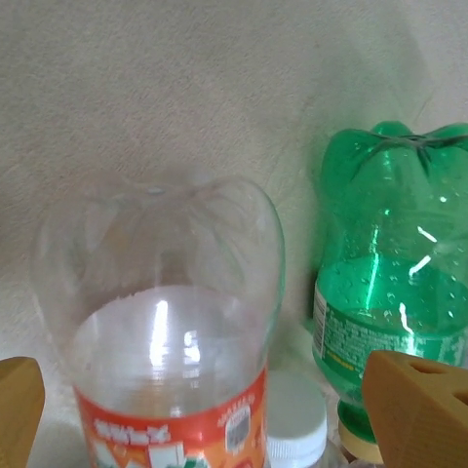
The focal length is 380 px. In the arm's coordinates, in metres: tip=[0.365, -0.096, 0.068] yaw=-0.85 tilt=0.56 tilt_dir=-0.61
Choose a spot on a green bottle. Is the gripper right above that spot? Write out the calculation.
Green bottle: at (412, 204)
Where the gripper would land: (199, 370)
Offset right in the image ≈ 0.083 m
Offset up in the image ≈ 0.031 m
Image right, in the arm's axes = (cos(yaw), sin(yaw)) = (cos(-0.85), sin(-0.85)) = (0.660, -0.751)
Image up, in the arm's axes = (-sin(yaw), cos(yaw)) = (0.751, 0.660)
Move = offset right × image right + offset up × image up = 0.083 × (0.660, -0.751) + 0.031 × (0.751, 0.660) = (0.078, -0.042) m
Target = tip + move = (0.365, -0.096) + (0.078, -0.042) = (0.443, -0.138) m
Distance to move = √(0.078² + (-0.042)²) = 0.089 m
Lined up (within 0.02 m)? 0.089 ≥ 0.02, so no
